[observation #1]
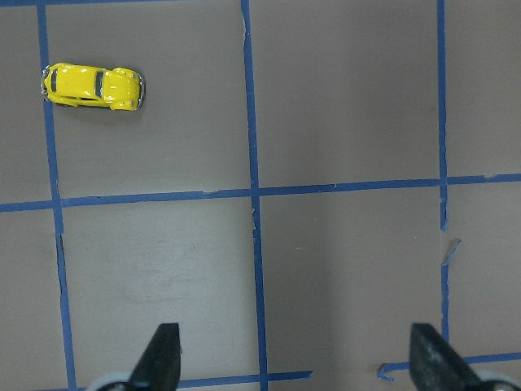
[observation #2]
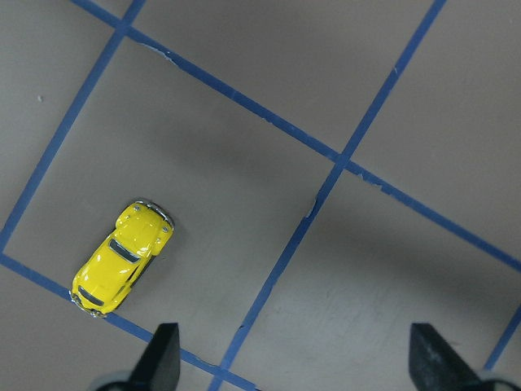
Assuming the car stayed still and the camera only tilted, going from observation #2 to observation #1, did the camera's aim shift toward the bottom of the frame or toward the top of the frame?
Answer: toward the bottom of the frame
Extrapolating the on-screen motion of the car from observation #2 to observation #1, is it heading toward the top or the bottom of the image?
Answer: the top
